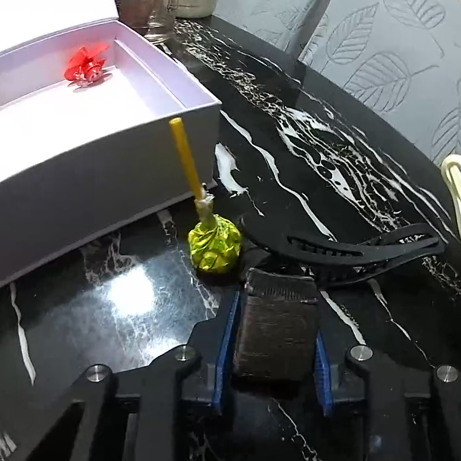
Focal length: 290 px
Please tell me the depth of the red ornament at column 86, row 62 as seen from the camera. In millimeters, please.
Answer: 211
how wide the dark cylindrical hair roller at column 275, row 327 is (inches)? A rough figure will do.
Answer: 1
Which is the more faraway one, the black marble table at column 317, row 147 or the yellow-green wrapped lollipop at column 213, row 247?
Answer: black marble table
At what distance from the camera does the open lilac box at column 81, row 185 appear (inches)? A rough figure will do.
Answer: 4
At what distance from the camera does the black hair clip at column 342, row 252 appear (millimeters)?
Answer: 142
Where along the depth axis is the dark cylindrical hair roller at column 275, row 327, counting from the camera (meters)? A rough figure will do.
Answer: 0.09
